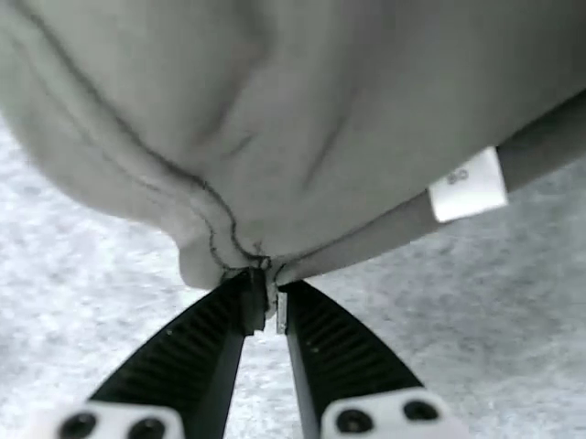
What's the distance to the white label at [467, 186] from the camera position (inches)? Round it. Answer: ~4 in
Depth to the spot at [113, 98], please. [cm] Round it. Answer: ~10 cm
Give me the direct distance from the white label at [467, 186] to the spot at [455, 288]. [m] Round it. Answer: ~0.04 m
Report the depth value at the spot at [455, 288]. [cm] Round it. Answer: ~13 cm
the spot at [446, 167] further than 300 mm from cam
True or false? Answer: false
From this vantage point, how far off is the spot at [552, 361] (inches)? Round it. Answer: ~6 in
